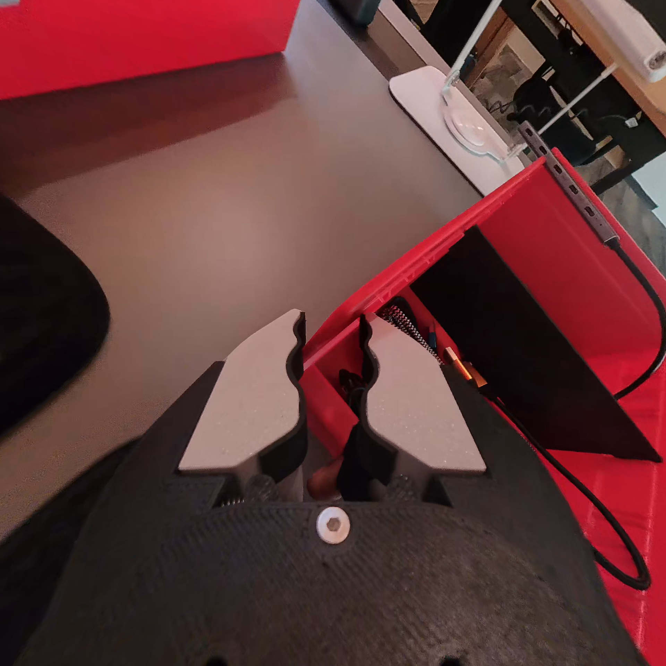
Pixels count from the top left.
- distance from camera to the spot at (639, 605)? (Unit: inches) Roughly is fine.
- 5 in
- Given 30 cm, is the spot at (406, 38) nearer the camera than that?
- No
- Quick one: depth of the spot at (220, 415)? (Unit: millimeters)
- 75 mm
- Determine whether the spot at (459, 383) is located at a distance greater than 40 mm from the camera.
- Yes
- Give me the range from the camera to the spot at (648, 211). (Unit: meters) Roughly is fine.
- 3.24 m
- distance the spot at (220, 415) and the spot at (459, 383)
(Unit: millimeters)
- 71 mm
